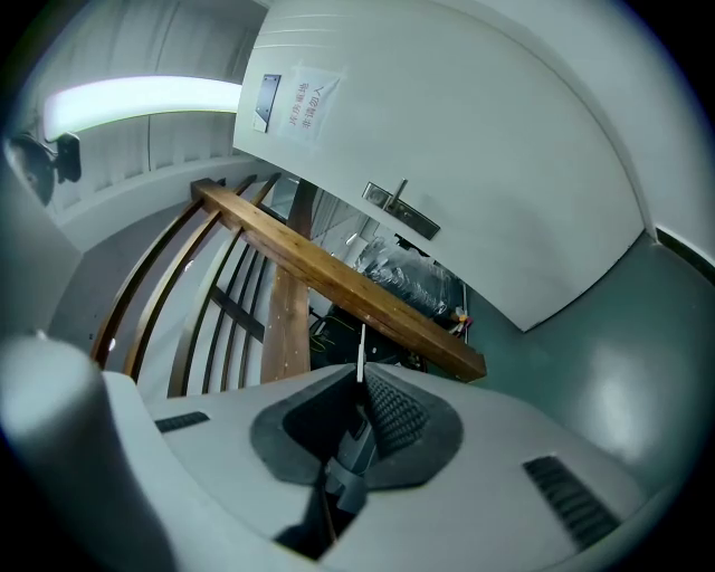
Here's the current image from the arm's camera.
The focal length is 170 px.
For this image, determine the depth of the lock plate near x=387, y=198. Use inches. A rough figure will do. Leave out the unit.
25

For this image, determine the depth of the spot at x=505, y=369. Use inches. A rough figure will do. Leave out the unit.
29

For this image, determine the depth of the spot at x=206, y=316. Use inches. A rough figure will do. Leave out the unit.
62

For this image, determine the depth of the spot at x=406, y=340. Use inches. A rough figure will do. Leave out the unit.
34

For this image, determine the depth of the spot at x=494, y=253. Use inches. A rough figure will do. Leave out the unit.
23

For this image, determine the depth of the spot at x=375, y=197. Use inches. A rough figure will do. Leave out the unit.
25

